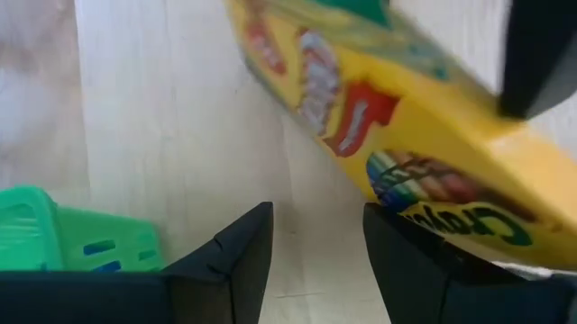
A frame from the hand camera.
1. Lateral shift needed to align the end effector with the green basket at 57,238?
It comes to 2.7 in left.
